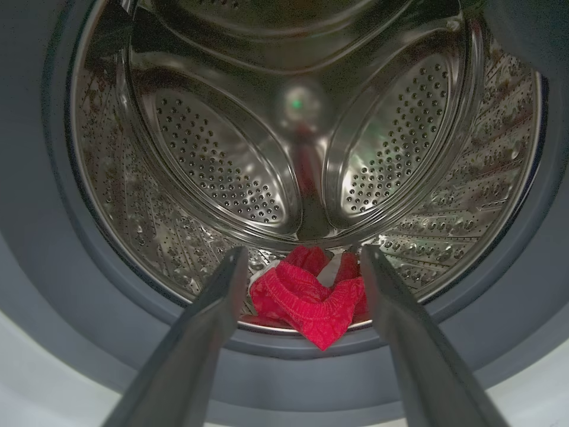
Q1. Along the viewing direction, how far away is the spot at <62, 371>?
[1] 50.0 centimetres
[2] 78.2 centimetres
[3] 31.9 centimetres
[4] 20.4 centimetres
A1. [4]

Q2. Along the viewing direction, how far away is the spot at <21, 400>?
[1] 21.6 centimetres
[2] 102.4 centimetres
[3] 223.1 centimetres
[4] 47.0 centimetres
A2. [1]

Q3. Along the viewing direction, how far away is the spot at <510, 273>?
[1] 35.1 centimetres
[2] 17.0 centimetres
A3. [2]

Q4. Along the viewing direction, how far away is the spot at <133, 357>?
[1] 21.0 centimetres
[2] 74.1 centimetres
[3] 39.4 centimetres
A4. [1]

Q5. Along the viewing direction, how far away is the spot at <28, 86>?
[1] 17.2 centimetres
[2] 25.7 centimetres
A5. [1]

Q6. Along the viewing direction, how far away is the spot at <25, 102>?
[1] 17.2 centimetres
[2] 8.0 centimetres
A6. [1]

